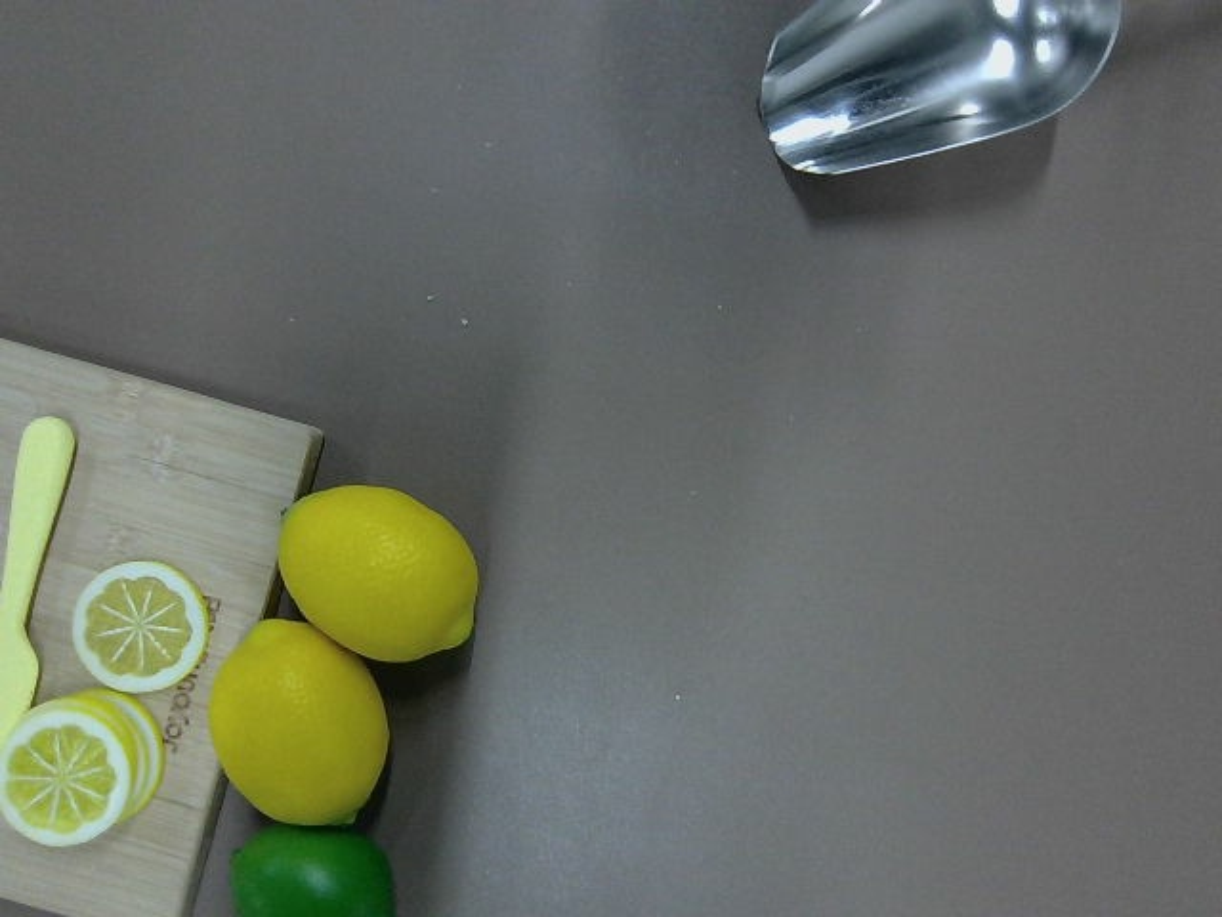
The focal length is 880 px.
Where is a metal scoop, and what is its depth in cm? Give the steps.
Pixel: (871, 81)
Edge pixels: (762, 86), (1087, 86)
Size in the image = 1087 - 762 = 325 px
Actual size ≈ 13.6 cm
Depth = focal length · actual size / size in the image = 880 · 13.6 / 325 = 36.8 cm
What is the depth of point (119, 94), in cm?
41.5
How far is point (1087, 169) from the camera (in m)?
0.415
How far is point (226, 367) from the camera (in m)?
0.412
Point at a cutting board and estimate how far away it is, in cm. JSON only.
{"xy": [184, 482], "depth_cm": 39.5}
